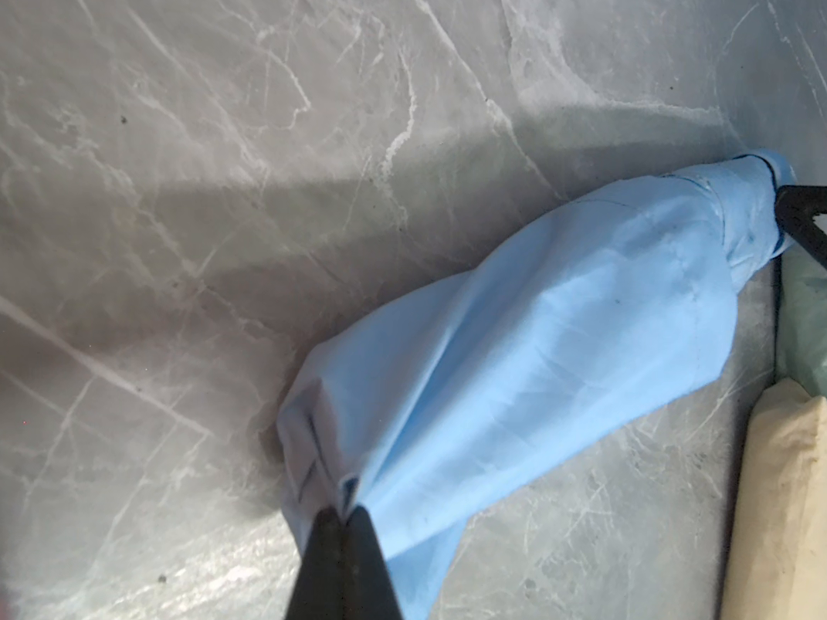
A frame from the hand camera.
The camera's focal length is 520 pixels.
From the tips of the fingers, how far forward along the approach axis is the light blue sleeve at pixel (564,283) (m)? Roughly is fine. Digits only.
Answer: 0.06
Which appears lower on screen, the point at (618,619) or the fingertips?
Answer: The point at (618,619)
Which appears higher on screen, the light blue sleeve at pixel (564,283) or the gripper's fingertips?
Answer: The light blue sleeve at pixel (564,283)
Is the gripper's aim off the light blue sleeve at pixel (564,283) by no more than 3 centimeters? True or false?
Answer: False
